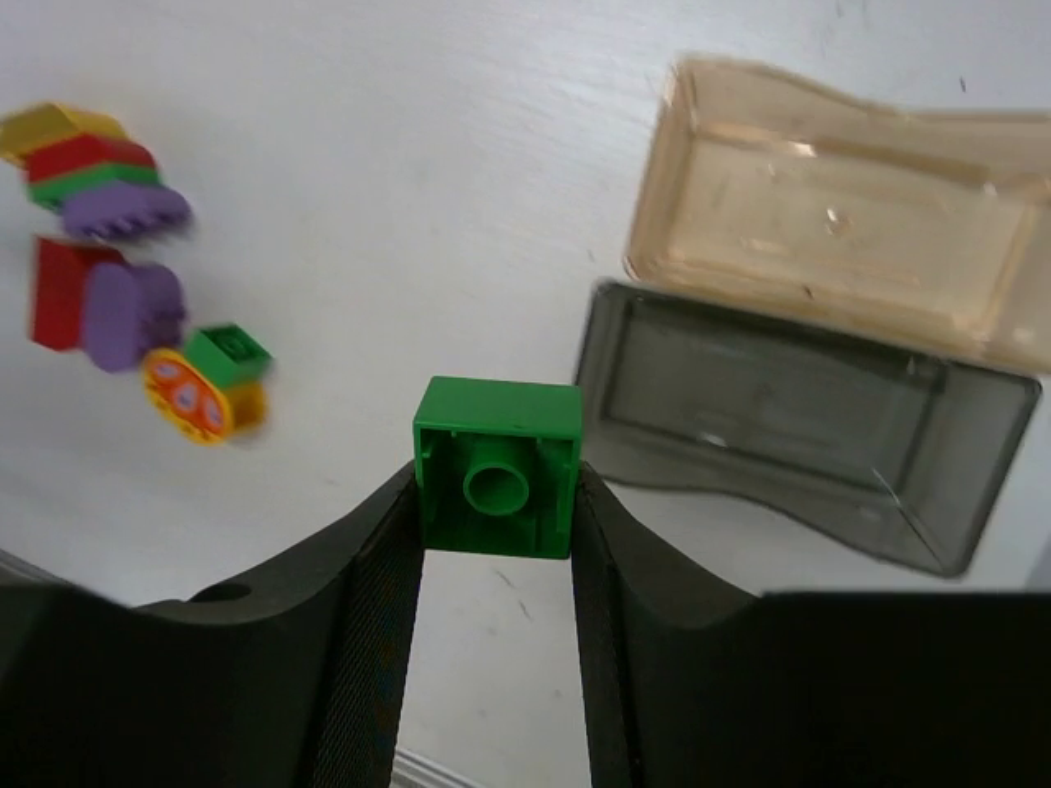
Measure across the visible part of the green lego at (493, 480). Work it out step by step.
Actual size ≈ 3.7 cm
Endpoints: (488, 552), (501, 382)
Apparent size = sqrt((501 - 488)^2 + (552 - 382)^2) = 170 px
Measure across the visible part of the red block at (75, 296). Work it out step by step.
Actual size ≈ 6.0 cm
Endpoints: (68, 348), (82, 245)
Apparent size = sqrt((82 - 68)^2 + (348 - 245)^2) = 104 px
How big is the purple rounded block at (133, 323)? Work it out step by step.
Actual size ≈ 5.7 cm
Endpoints: (132, 367), (136, 266)
Apparent size = sqrt((136 - 132)^2 + (367 - 266)^2) = 101 px
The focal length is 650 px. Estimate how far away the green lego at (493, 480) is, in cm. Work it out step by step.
Depth = focal length * actual size / apparent size = 650 * 3.7 / 170 = 14.1 cm
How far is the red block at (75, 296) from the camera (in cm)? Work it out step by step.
Depth = focal length * actual size / apparent size = 650 * 6.0 / 104 = 37.5 cm
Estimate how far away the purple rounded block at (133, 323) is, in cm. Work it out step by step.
Depth = focal length * actual size / apparent size = 650 * 5.7 / 101 = 36.7 cm
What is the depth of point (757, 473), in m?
0.310
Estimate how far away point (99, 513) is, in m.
0.436
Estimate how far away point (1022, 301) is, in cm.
26.8
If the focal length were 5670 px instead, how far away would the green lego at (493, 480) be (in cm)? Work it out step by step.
Depth = focal length * actual size / apparent size = 5670 * 3.7 / 170 = 123.4 cm
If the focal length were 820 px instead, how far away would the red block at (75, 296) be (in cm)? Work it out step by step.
Depth = focal length * actual size / apparent size = 820 * 6.0 / 104 = 47.3 cm
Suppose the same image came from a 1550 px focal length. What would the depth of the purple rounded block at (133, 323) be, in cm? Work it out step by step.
Depth = focal length * actual size / apparent size = 1550 * 5.7 / 101 = 87.5 cm
